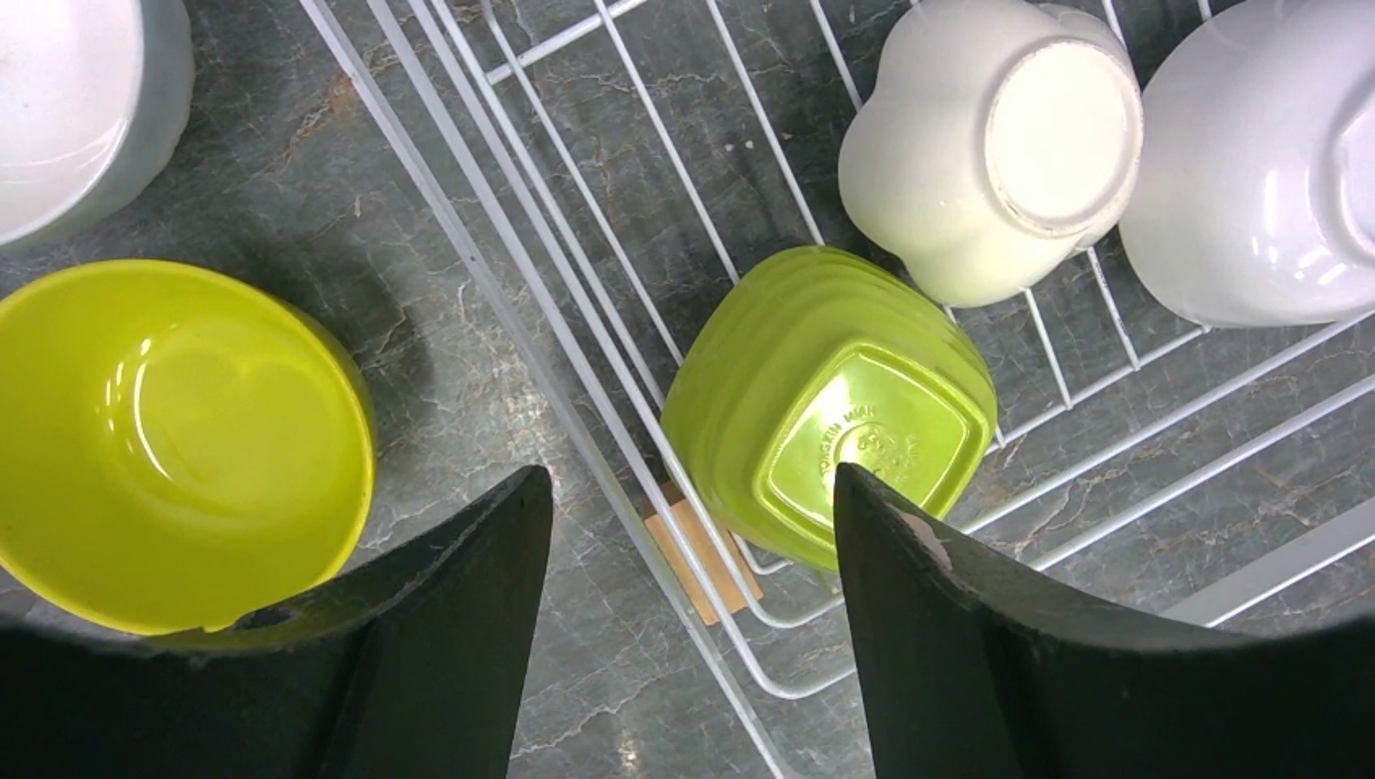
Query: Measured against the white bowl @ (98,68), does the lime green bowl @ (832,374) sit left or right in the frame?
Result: right
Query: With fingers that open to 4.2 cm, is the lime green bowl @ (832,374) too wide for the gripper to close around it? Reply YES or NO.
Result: YES
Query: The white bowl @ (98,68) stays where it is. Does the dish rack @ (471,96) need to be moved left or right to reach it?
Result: left
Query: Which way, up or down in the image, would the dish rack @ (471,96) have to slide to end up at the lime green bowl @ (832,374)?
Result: down
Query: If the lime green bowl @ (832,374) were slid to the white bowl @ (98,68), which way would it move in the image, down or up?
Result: up
